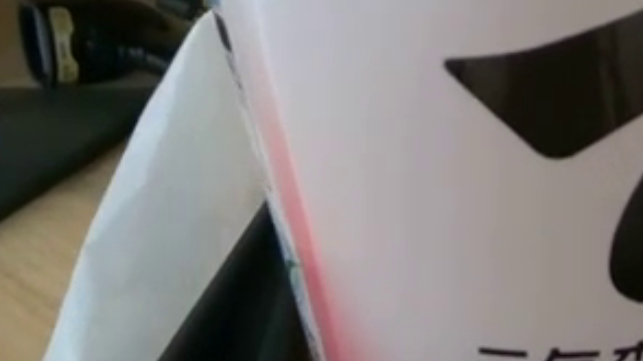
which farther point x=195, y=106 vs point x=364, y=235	Point x=195, y=106
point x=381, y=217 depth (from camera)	6.4cm
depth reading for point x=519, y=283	6.2cm
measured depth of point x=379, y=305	6.9cm
